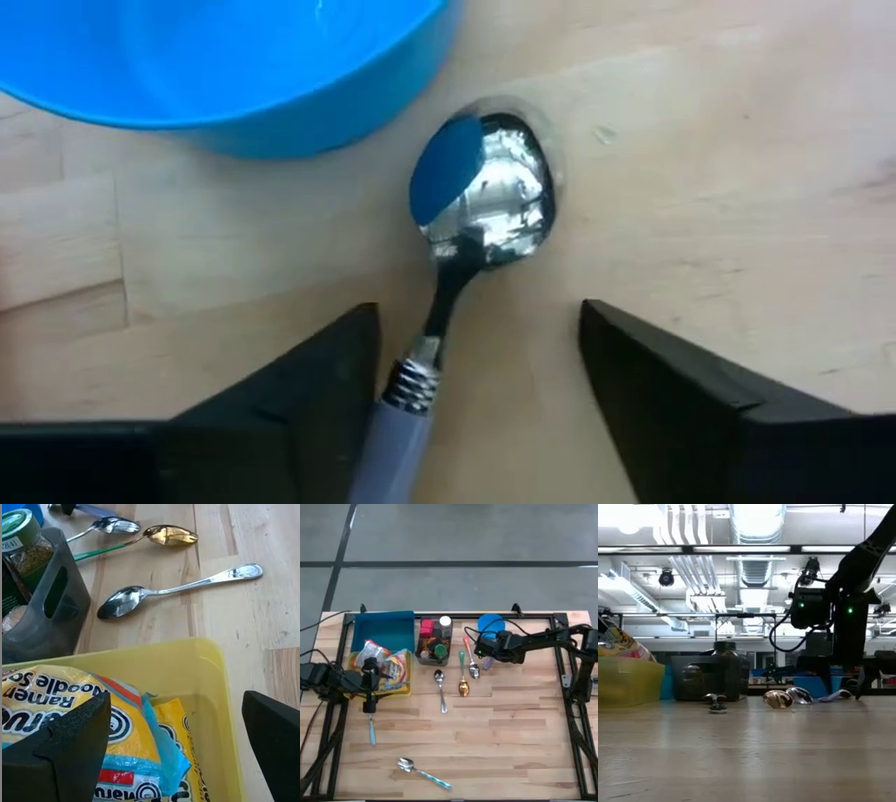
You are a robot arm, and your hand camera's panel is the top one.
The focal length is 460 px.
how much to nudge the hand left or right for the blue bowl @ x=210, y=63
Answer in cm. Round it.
left 8
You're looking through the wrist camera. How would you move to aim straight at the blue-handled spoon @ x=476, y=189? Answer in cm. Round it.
left 0 and up 3
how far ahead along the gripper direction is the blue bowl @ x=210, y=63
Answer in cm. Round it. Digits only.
4
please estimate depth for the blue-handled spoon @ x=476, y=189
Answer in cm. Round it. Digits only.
10
